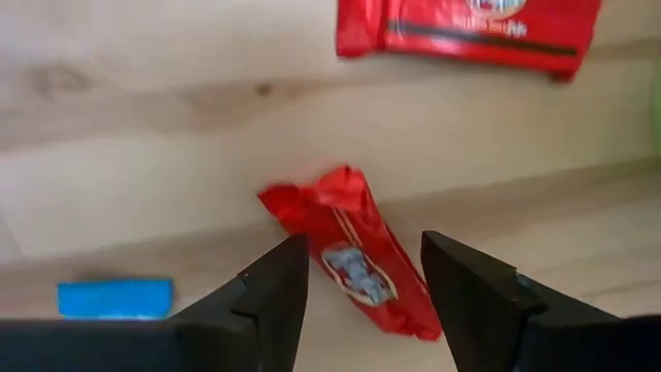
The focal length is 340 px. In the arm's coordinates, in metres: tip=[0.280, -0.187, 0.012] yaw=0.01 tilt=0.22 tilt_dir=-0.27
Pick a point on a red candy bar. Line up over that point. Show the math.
Red candy bar: at (356, 270)
Going straight down, the gripper lands at: (355, 232)
Gap right in the image ≈ 0.001 m
Gap up in the image ≈ -0.017 m
Image right, in the arm's axes = (cos(yaw), sin(yaw)) = (cos(0.01), sin(0.01)) = (1.000, 0.010)
Image up, in the arm's axes = (-sin(yaw), cos(yaw)) = (-0.010, 1.000)
Move = gap right * image right + gap up * image up = 0.001 * (1.000, 0.010) + (-0.017) * (-0.010, 1.000) = (0.001, -0.017) m
Target = tip + move = (0.280, -0.187) + (0.001, -0.017) = (0.281, -0.204) m
Distance to move = sqrt(0.001^2 + (-0.017)^2) = 0.017 m
Already lined up (within 0.02 m)? 0.017 < 0.02, so yes
